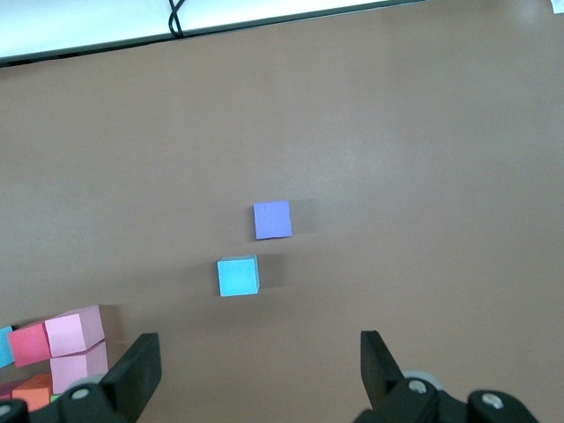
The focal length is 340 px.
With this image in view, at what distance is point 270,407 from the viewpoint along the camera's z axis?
621 mm

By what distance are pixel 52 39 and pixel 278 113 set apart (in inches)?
17.24

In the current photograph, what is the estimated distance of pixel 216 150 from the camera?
621mm

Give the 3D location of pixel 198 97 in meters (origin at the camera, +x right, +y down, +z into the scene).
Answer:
(-0.155, -0.211, 0.621)

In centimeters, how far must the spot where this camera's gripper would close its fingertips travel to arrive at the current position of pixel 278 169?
47.7

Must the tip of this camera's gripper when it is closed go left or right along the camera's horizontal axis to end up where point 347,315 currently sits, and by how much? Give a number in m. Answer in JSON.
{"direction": "right", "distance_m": 0.127}

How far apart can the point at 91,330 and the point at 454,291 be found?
2.126ft

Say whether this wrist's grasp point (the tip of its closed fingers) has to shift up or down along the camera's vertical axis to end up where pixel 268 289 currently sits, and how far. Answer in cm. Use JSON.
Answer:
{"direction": "down", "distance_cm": 7.9}

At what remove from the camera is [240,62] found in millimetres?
621

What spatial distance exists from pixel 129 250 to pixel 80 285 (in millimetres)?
111

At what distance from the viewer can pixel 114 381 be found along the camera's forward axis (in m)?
0.11

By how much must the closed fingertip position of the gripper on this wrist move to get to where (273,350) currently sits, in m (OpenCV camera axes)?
(-0.008, 0.191, 0.457)

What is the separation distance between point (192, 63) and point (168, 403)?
62.5 cm

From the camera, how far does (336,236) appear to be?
0.62m

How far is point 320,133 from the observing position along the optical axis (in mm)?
619

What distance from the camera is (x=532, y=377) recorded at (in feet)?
2.02

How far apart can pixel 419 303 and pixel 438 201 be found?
0.620 feet

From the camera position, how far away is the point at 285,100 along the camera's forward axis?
0.62 meters

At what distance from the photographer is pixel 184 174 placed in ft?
2.04

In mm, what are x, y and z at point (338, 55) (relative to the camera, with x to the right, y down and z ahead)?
(101, -288, 620)

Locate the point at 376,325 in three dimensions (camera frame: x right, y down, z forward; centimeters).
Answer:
(16.9, 20.5, 61.9)

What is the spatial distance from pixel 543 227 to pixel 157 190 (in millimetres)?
707
